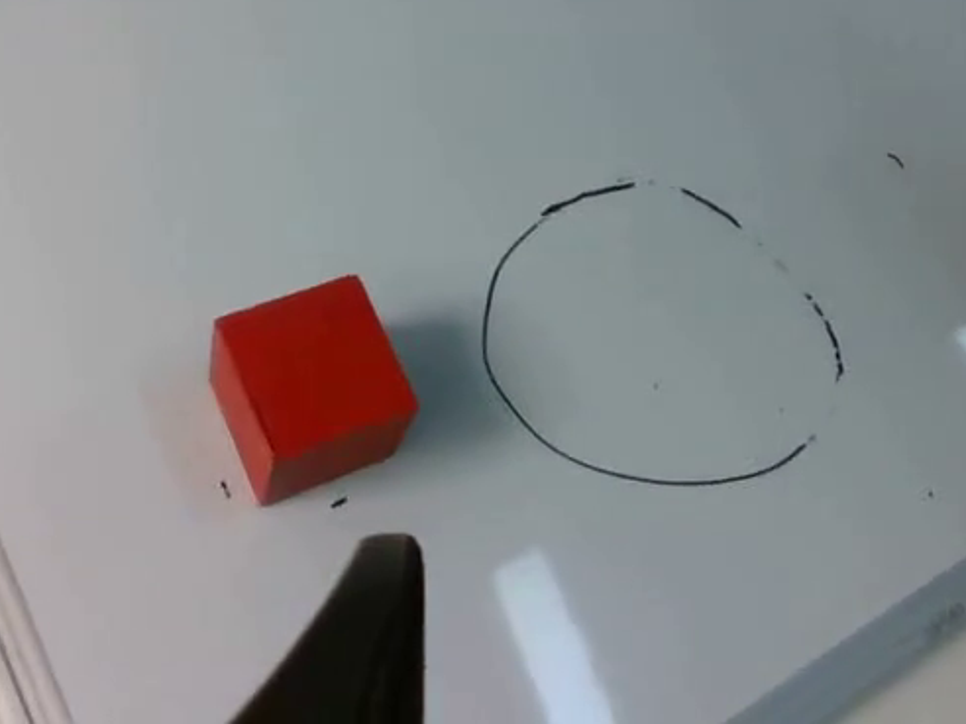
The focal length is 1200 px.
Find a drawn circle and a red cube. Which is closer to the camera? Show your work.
Drawn circle: at (660, 352), depth ~ 46.8 cm
Red cube: at (311, 389), depth ~ 36.9 cm
Comparison: 36.9 < 46.8
Closer: red cube
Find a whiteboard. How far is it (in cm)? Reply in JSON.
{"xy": [756, 26], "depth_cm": 57.5}
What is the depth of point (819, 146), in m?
0.55
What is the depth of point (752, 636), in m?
0.42
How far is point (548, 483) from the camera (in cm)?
43.1
